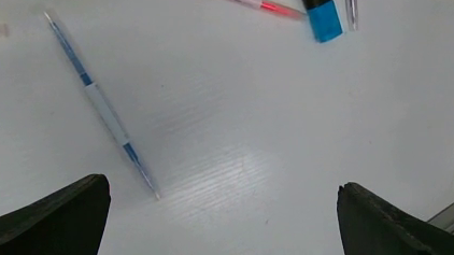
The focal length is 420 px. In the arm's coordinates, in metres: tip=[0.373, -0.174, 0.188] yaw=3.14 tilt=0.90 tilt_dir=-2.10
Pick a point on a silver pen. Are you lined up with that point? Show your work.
Silver pen: at (353, 10)
Going straight down, the gripper lands at: (97, 135)
Error right in the picture ≈ 0.239 m
Error up in the picture ≈ 0.105 m
Picture right, in the arm's axes = (cos(yaw), sin(yaw)) = (cos(3.14), sin(3.14)) = (-1.000, 0.002)
Picture up, in the arm's axes = (-sin(yaw), cos(yaw)) = (-0.002, -1.000)
Move = error right × picture right + error up × picture up = 0.239 × (-1.000, 0.002) + 0.105 × (-0.002, -1.000) = (-0.239, -0.105) m
New position = tip + move = (0.373, -0.174) + (-0.239, -0.105) = (0.134, -0.279) m
Length of the move = √((-0.239)² + (-0.105)²) = 0.261 m
Lined up (within 0.02 m)? 0.261 ≥ 0.02, so no
